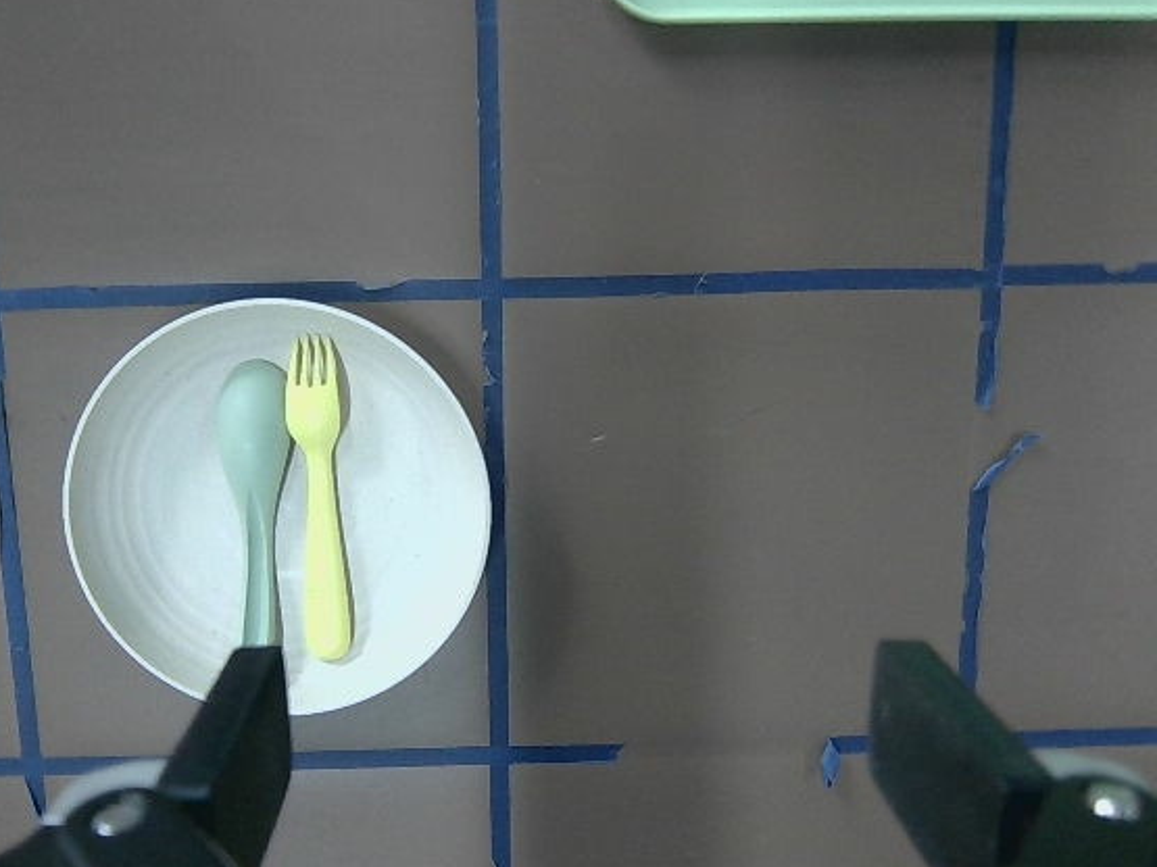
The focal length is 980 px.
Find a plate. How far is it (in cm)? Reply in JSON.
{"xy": [153, 536], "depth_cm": 47.4}
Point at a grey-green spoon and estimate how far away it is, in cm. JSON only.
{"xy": [251, 407], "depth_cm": 45.4}
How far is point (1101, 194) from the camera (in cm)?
45.9
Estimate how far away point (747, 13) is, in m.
0.436
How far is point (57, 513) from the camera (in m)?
0.479
